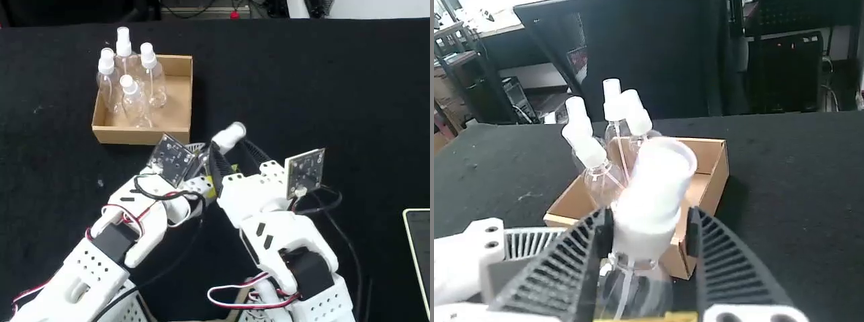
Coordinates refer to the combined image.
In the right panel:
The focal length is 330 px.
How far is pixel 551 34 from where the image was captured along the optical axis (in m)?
0.759

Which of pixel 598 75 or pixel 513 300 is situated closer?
pixel 513 300

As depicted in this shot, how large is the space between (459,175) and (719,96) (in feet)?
1.849

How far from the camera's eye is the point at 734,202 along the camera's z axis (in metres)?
0.365

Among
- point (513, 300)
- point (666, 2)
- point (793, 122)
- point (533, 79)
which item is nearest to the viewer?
point (513, 300)

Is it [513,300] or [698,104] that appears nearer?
[513,300]

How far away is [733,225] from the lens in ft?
1.127

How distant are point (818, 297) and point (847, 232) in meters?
0.072

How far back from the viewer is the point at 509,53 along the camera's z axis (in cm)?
197.5

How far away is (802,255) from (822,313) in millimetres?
53

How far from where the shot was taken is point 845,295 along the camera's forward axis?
0.265 meters

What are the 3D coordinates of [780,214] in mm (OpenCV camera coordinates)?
(134, 54, 339)

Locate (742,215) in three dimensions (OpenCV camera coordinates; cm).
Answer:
(9.8, 5.8, 34.9)

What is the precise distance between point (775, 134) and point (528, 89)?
6.892ft

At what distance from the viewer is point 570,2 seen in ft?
2.272

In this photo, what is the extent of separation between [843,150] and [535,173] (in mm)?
420

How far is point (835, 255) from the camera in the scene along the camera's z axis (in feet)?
0.958

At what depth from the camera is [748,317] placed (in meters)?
0.080

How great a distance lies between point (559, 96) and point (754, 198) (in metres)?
2.062

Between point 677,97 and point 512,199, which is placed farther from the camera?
point 677,97

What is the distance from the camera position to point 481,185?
525mm

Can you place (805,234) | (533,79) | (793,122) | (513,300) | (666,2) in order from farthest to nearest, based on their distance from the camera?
(533,79) > (666,2) > (793,122) > (805,234) > (513,300)

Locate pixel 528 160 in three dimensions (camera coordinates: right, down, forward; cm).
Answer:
(-20.0, -0.1, 55.0)
